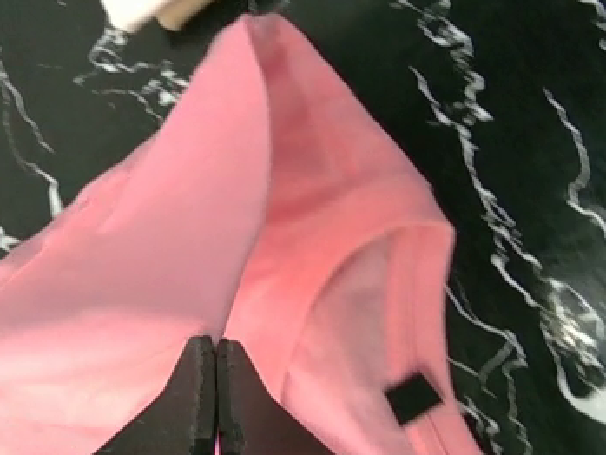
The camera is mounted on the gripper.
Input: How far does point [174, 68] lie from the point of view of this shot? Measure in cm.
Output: 30 cm
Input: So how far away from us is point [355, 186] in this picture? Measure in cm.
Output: 27 cm
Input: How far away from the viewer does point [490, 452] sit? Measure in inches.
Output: 11 in
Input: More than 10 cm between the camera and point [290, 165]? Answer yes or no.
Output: yes
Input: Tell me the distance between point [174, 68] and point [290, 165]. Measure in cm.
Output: 8 cm
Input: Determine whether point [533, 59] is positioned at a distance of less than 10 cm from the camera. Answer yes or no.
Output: no
